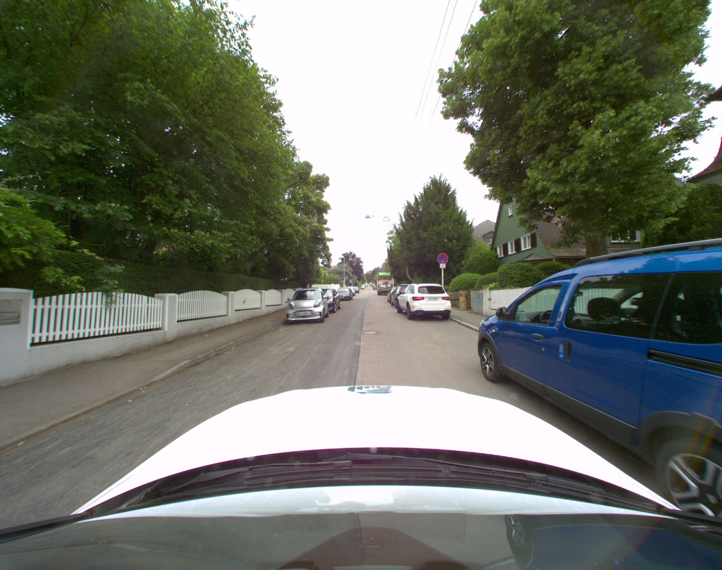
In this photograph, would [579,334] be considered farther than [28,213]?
No

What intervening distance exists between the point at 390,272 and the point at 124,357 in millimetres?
39286

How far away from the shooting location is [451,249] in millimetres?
24950

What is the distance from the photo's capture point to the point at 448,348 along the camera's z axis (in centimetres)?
659

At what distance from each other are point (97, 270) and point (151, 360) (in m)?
2.42

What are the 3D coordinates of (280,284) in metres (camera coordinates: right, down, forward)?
(-6.06, 0.06, 19.11)

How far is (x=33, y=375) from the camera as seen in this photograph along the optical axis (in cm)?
463

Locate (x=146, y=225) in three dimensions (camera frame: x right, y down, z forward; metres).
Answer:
(-6.20, -1.62, 7.63)

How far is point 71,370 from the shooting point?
16.8 ft

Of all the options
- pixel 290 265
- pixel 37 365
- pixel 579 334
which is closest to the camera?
pixel 579 334

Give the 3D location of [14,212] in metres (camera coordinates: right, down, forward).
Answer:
(-5.21, -1.03, 4.01)

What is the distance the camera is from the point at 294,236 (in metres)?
15.7

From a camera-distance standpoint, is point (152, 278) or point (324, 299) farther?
point (324, 299)

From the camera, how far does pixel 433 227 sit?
2417 cm

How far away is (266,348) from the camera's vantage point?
717 centimetres

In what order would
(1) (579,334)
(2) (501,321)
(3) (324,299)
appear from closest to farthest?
(1) (579,334) < (2) (501,321) < (3) (324,299)

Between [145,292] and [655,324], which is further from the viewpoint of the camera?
[145,292]

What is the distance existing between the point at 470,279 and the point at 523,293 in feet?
51.8

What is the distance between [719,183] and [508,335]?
11603 mm

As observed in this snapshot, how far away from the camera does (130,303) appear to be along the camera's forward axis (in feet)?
21.6

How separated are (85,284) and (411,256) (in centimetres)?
2289

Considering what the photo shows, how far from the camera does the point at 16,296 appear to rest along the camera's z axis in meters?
4.45

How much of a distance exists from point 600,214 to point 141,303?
52.4 ft
